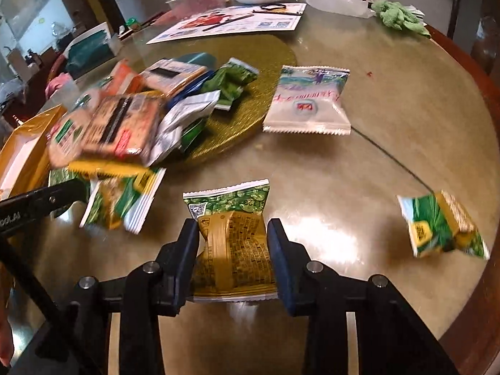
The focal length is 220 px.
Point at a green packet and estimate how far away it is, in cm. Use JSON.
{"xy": [248, 197], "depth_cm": 12.1}
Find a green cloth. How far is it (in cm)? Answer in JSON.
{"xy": [394, 16], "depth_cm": 24.9}
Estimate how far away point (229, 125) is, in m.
0.199
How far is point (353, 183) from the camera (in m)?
0.155
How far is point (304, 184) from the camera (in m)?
0.166
